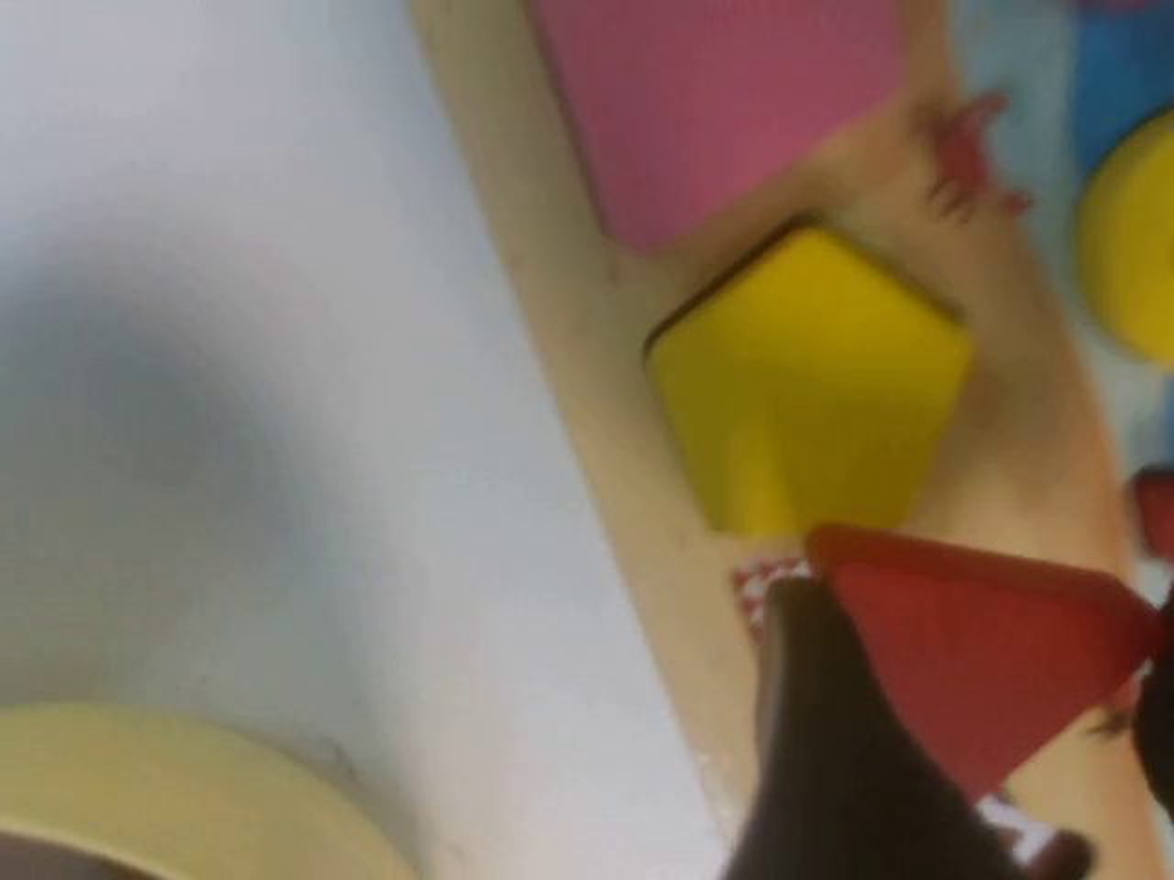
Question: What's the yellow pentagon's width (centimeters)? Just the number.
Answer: 3.8

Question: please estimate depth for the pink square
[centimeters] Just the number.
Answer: 13.0

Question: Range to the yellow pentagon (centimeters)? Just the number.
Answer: 14.0

